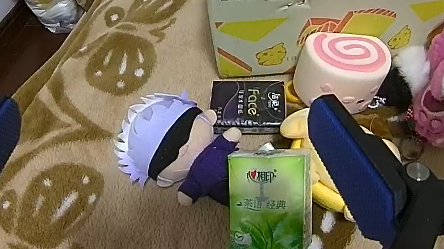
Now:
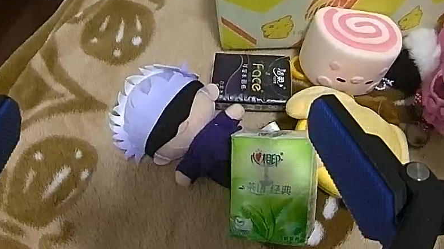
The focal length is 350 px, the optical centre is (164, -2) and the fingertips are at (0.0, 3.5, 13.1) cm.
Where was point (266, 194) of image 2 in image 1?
[262, 210]
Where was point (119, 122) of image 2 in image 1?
[123, 148]
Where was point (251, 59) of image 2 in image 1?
[247, 85]
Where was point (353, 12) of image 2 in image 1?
[342, 36]
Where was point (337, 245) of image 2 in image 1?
out of view
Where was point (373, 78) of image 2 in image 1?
[364, 97]
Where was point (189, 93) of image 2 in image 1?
[188, 119]
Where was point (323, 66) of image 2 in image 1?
[315, 89]
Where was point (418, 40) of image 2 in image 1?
[407, 58]
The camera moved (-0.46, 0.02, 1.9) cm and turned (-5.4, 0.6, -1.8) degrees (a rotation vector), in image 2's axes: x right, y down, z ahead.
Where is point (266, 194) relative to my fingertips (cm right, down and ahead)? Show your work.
Same point in image 1: (262, 210)
Lens distortion: too large to triangulate
Depth by eye ≈ 17.7 cm
Right of the camera ≈ 6.0 cm
Down from the camera ≈ 11.6 cm
Offset = (right, down, depth) - fingertips = (6.0, 11.6, 17.7) - (0.0, 3.5, 13.1) = (6.0, 8.1, 4.6) cm
Between the fingers? no
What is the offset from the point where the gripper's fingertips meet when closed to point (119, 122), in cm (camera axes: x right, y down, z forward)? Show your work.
Same point in image 1: (123, 148)
Lens distortion: too large to triangulate
Depth by eye ≈ 25.2 cm
Right of the camera ≈ -3.5 cm
Down from the camera ≈ 9.4 cm
Offset = (right, down, depth) - fingertips = (-3.5, 9.4, 25.2) - (0.0, 3.5, 13.1) = (-3.5, 5.9, 12.1) cm
Between the fingers? no
